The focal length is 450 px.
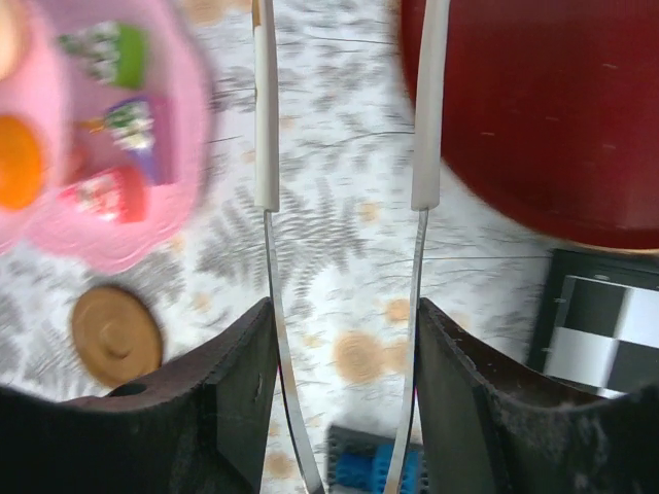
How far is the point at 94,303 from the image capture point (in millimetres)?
441

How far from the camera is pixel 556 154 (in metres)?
0.288

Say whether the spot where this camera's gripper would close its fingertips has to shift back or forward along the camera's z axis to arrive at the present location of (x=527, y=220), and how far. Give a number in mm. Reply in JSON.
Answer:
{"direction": "forward", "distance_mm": 135}

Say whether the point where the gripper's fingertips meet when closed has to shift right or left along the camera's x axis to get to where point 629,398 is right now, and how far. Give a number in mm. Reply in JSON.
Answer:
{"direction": "right", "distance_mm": 21}

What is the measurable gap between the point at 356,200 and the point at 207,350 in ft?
0.837

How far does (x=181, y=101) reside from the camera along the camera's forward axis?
37.1 centimetres

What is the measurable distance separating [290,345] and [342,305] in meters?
0.062

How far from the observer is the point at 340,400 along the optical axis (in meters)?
0.380

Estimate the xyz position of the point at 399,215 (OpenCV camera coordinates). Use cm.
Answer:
(5.3, -2.4, 33.5)

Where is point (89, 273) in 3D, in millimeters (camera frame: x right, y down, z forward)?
(-239, 26, 451)

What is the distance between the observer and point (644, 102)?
0.872 feet

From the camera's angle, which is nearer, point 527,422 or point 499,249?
point 527,422

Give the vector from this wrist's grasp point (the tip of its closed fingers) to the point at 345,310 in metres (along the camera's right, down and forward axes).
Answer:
(0.008, 0.032, 0.214)

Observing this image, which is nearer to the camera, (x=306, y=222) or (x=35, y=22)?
(x=35, y=22)

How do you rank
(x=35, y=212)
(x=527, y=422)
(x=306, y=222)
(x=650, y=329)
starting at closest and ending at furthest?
1. (x=527, y=422)
2. (x=650, y=329)
3. (x=35, y=212)
4. (x=306, y=222)

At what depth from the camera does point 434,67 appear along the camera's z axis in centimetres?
12.8

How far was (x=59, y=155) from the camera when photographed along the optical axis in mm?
294

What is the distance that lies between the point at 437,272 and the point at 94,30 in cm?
32.2

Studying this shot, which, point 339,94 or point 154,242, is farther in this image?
point 154,242

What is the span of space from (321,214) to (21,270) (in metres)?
0.350

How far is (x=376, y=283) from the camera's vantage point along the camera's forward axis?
1.150 ft

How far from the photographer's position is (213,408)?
0.248ft

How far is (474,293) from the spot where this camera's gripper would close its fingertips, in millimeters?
205

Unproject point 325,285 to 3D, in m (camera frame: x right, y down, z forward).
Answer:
(-0.003, 0.032, 0.366)

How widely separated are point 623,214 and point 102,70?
39.5 centimetres

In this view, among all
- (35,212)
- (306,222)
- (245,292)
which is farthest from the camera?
(245,292)

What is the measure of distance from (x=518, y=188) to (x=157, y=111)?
0.281 m
